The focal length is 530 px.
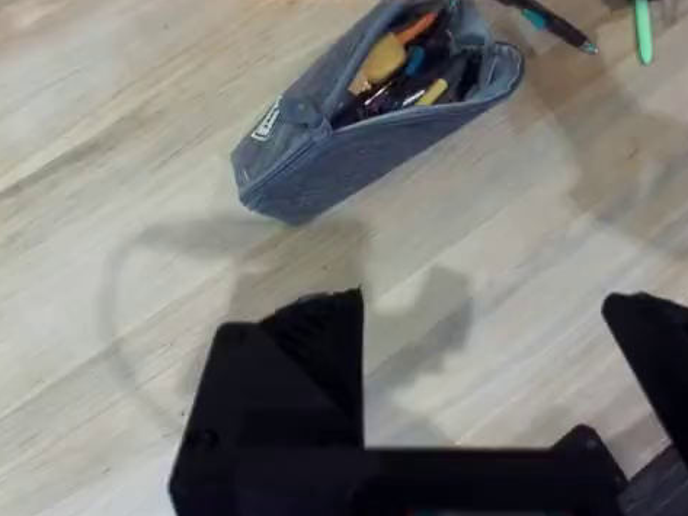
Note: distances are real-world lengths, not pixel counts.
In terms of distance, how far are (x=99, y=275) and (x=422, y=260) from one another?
253mm

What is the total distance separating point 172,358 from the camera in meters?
0.413

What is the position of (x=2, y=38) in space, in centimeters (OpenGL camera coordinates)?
(-25.1, 16.1, -40.0)

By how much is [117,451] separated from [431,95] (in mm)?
362

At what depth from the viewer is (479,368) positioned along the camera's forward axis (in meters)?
0.447

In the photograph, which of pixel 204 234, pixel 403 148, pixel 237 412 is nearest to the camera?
pixel 237 412

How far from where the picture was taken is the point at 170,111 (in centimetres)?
41.6

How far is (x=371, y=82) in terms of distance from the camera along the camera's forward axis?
1.352 feet

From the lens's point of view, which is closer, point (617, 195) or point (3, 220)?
point (3, 220)

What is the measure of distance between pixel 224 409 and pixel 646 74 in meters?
0.509

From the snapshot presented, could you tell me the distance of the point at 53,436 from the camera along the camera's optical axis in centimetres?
40.1

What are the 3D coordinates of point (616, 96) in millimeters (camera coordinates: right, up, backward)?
(244, 145, -468)

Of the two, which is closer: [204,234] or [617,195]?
[204,234]

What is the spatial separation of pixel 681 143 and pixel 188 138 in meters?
0.435

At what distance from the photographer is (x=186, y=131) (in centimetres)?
41.7

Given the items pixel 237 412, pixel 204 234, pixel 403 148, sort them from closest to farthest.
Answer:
pixel 237 412
pixel 403 148
pixel 204 234

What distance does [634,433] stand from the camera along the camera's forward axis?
46.6cm

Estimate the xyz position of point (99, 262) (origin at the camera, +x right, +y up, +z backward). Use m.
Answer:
(-0.184, -0.003, -0.407)

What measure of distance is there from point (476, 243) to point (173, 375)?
0.268 metres

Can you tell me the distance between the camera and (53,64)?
405 millimetres

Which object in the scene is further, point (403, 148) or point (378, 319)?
point (378, 319)

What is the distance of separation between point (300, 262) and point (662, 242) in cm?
32.9

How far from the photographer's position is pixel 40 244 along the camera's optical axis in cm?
40.2
